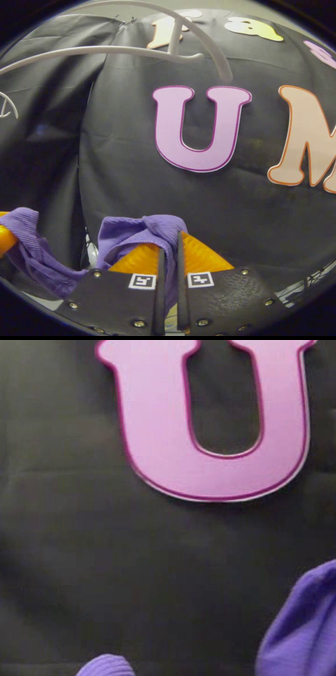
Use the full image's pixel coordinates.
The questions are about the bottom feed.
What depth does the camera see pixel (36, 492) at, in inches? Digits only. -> 20.3
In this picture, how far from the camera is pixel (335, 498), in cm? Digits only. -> 46.6
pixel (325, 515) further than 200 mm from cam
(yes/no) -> yes
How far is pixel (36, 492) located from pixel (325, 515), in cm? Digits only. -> 41.3
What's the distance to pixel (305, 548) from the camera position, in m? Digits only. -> 0.483
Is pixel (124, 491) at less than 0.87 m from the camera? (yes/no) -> yes
